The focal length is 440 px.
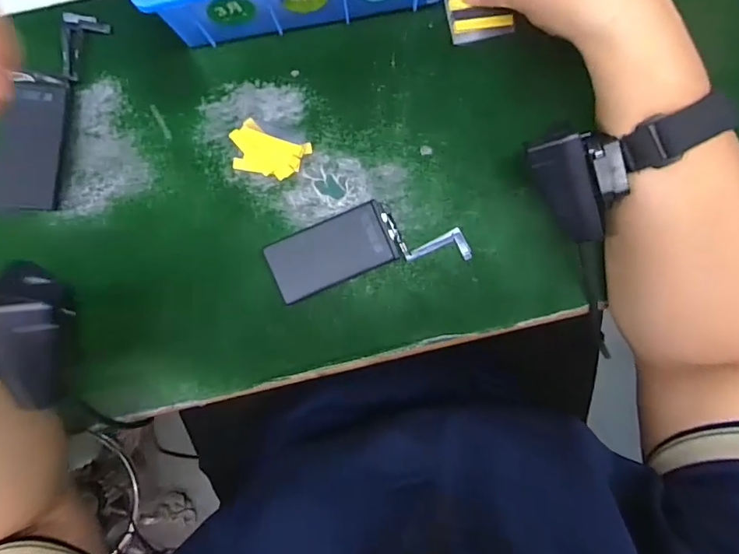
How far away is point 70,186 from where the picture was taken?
1.023 feet

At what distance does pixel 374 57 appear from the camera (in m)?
0.31

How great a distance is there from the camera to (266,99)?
314 mm

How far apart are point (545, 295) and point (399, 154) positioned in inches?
5.64

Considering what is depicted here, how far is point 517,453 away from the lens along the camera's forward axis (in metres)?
0.24

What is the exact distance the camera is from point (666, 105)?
0.23 m

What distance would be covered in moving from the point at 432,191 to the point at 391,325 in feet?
0.32

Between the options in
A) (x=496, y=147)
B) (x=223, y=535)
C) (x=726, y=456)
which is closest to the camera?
(x=726, y=456)

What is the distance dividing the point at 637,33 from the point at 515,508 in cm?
24.9

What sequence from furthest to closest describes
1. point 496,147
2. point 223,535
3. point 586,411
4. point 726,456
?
point 586,411 → point 496,147 → point 223,535 → point 726,456

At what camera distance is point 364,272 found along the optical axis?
305 mm

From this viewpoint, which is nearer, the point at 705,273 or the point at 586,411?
the point at 705,273

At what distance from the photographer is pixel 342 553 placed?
0.23 meters

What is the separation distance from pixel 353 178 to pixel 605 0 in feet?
0.57

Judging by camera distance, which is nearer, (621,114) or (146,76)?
(621,114)

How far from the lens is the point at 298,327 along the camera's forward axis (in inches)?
12.31

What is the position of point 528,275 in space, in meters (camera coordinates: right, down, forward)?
(0.111, -0.001, 0.308)

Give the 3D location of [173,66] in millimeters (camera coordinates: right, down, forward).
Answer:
(-139, -149, 314)

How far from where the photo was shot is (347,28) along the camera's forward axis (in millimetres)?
314

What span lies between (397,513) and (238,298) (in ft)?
0.57

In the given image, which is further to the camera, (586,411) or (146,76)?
(586,411)

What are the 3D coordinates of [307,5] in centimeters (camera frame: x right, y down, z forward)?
(-4.0, -17.4, 28.4)

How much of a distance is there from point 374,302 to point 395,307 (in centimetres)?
1.6
